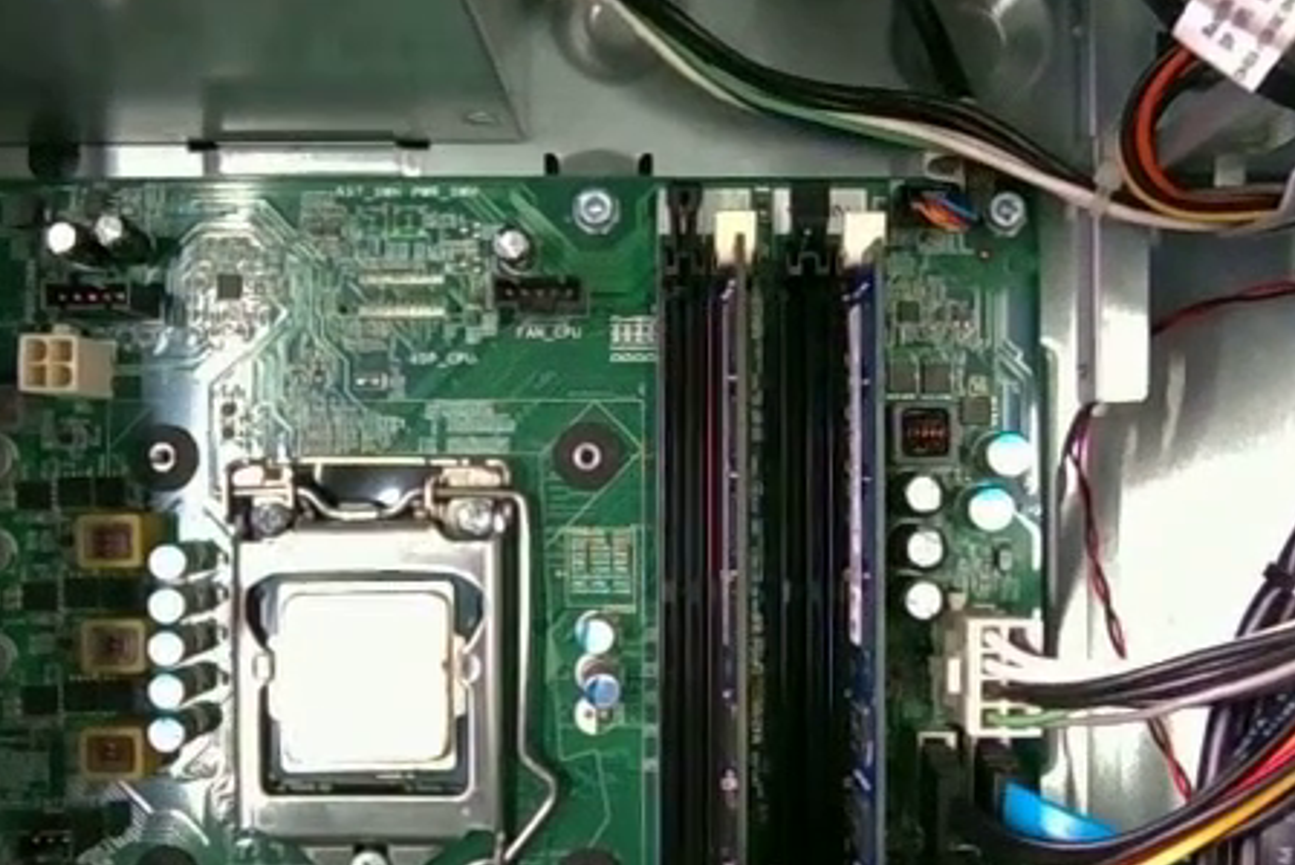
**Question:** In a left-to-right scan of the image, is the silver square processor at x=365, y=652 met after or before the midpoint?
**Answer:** Before.

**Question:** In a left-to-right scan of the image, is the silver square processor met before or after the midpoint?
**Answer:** Before.

